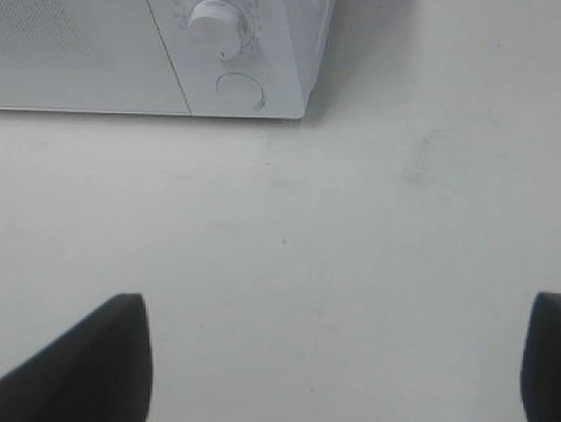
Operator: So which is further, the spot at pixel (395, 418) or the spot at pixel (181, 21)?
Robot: spot at pixel (181, 21)
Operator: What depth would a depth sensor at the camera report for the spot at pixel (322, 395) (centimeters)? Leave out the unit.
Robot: 38.1
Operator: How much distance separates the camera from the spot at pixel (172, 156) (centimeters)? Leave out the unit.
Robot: 51.7
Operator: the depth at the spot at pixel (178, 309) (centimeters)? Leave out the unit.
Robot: 43.2
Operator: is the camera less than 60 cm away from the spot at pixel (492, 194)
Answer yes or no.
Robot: Yes.
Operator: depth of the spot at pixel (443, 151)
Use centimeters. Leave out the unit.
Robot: 47.4
